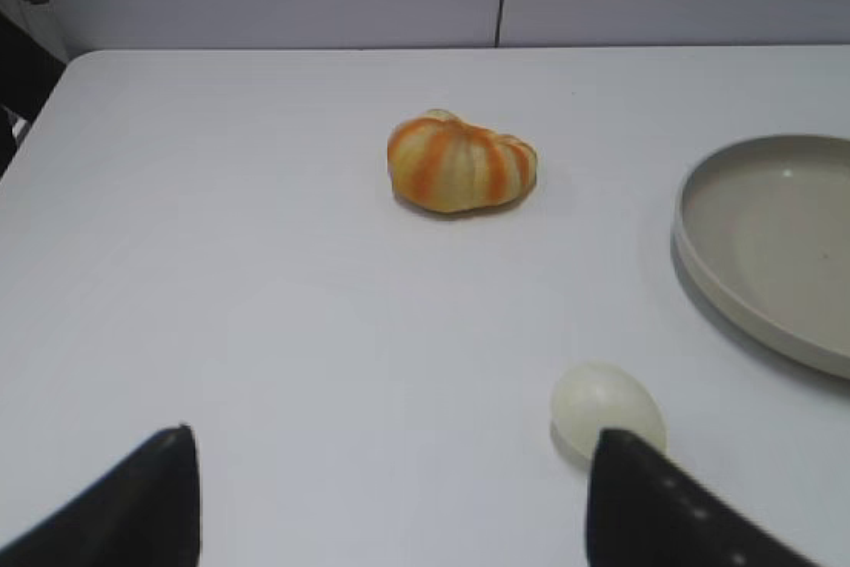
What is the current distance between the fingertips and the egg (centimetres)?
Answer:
27.4
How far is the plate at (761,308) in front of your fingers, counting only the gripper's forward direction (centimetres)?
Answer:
31.9
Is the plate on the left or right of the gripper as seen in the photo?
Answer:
right
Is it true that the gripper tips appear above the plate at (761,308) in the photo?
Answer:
no
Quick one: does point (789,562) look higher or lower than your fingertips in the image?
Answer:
lower
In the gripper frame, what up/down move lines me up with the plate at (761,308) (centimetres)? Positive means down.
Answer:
10.5
